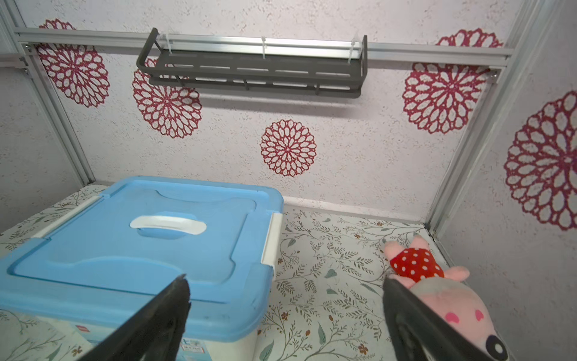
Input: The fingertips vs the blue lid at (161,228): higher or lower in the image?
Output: Lower.
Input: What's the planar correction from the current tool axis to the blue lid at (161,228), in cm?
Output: Left by 17.9 cm, down by 10.9 cm.
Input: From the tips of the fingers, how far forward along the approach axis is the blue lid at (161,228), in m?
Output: Approximately 0.170 m.
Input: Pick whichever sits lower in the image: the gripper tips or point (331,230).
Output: The gripper tips.
